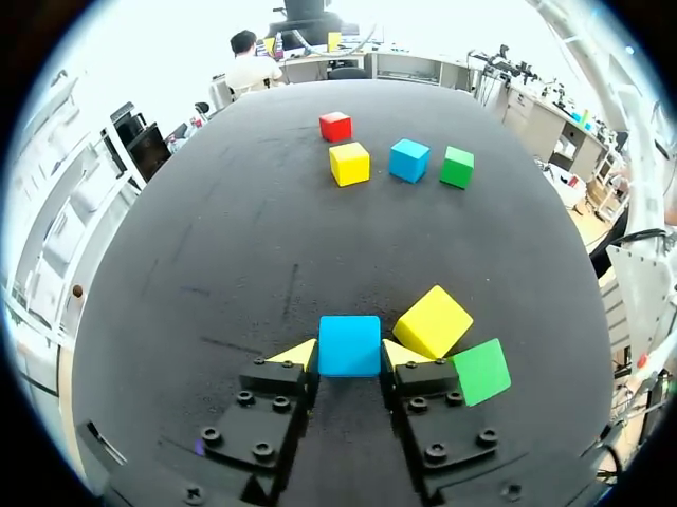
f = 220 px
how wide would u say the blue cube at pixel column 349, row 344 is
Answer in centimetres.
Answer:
2.9 centimetres
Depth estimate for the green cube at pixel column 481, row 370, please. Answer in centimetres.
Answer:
8.8 centimetres
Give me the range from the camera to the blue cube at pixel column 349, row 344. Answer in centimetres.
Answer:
10.1 centimetres
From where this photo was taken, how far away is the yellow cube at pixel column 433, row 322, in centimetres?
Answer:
10.5 centimetres
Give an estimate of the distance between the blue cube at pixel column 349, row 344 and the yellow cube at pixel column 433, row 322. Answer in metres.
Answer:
0.044 metres
